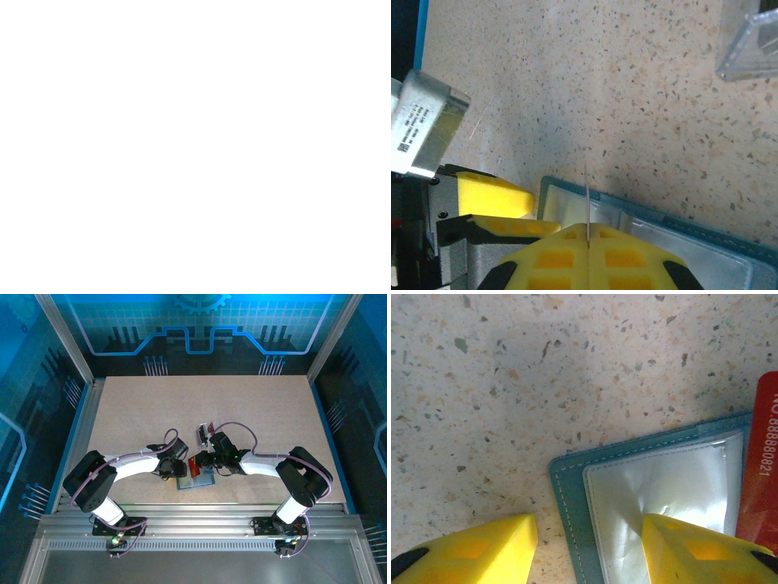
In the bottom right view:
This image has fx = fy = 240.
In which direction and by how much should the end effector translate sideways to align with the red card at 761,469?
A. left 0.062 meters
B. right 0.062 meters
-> B.
